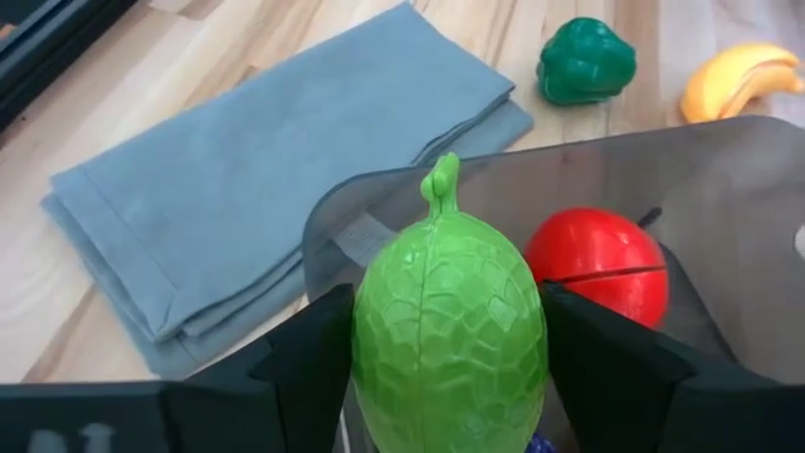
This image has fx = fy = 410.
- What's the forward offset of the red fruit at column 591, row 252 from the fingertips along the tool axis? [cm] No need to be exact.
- 5 cm.
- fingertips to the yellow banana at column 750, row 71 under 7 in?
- No.
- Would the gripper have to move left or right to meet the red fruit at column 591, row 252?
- Right.
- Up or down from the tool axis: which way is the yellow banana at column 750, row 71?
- Up.
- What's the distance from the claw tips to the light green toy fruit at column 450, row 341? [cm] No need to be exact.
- 3 cm.
